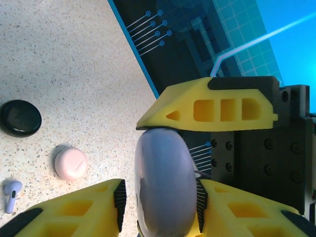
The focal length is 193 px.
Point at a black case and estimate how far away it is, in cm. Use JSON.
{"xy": [20, 117], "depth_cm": 23.4}
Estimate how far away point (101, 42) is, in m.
0.500
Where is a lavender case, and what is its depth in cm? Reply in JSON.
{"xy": [165, 190], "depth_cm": 6.7}
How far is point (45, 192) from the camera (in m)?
0.248
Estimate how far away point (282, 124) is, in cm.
9.8
